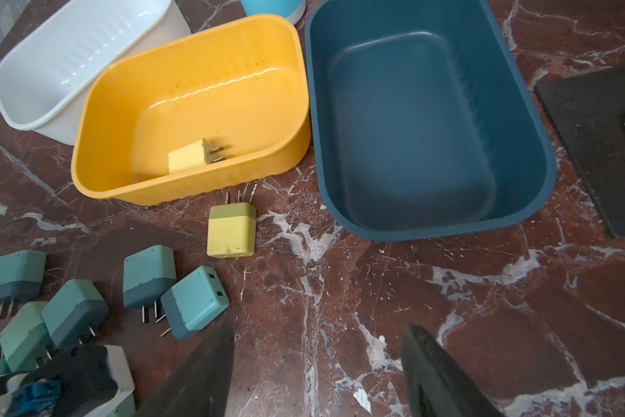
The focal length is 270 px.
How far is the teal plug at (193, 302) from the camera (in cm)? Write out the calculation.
True size ≈ 4.4 cm
Opposite edges: (178, 281), (207, 323)
Apparent size = √((207 - 178)² + (323 - 281)²) = 51 px
Depth = focal length · true size / apparent size = 270 · 4.4 / 51 = 23.3 cm
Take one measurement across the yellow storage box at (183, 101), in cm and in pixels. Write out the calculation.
True size ≈ 16.7 cm
Opposite edges: (169, 44), (207, 191)
Apparent size = √((207 - 169)² + (191 - 44)²) = 152 px
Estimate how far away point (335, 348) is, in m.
0.229
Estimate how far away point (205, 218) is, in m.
0.296
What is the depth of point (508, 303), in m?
0.216
